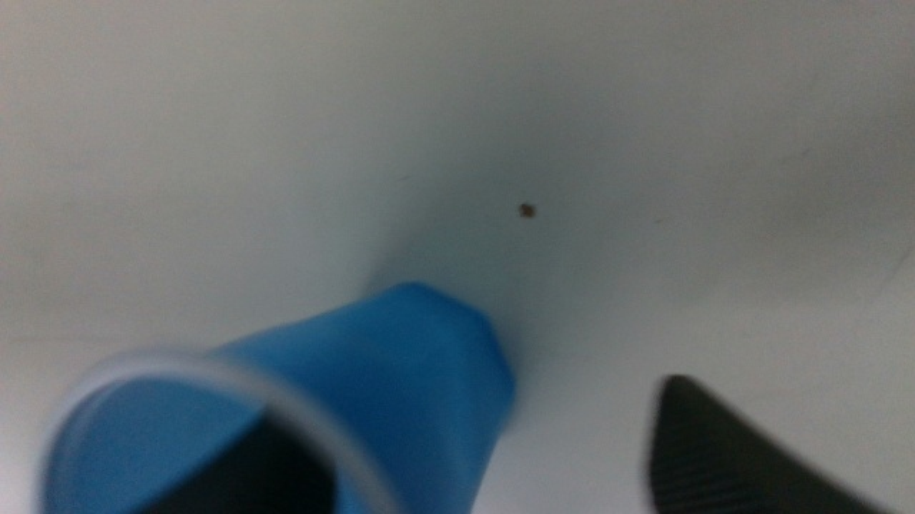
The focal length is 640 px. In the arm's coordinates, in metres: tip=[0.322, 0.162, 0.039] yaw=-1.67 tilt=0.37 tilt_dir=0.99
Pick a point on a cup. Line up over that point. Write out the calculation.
Cup: pixel (329, 400)
Spot straight below the gripper: (534, 365)
Gap right in the picture ≈ -0.025 m
Gap up in the picture ≈ 0.009 m (as if seen from straight overhead; perspective puts the point's pixel below the landing spot)
Picture right, in the arm's axes = (cos(yaw), sin(yaw)) = (cos(-1.67), sin(-1.67)) = (-0.099, -0.995)
Picture up, in the arm's axes = (-sin(yaw), cos(yaw)) = (0.995, -0.099)
Move = gap right × picture right + gap up × picture up = -0.025 × (-0.099, -0.995) + 0.009 × (0.995, -0.099) = (0.011, 0.024) m
Goal = tip + move = (0.322, 0.162) + (0.011, 0.024) = (0.333, 0.186) m
Length of the move = √(0.011² + 0.024²) = 0.026 m
Already lined up (within 0.02 m)? 0.026 ≥ 0.02, so no
